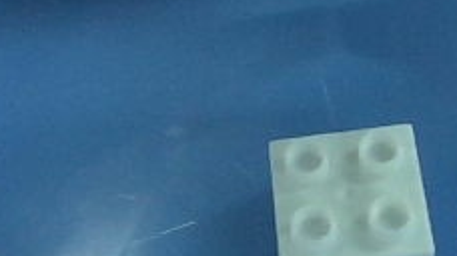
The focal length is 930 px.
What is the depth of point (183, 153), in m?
0.230
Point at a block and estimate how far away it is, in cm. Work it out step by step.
Location: (349, 207)
Endpoints: (276, 223), (425, 205)
Span in the image = √((425 - 276)² + (223 - 205)²) = 150 px
True span ≈ 3.1 cm
Depth = focal length · true span / span in the image = 930 · 3.1 / 150 = 19.2 cm
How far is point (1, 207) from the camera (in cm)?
22.7
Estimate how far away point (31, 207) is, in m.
0.227
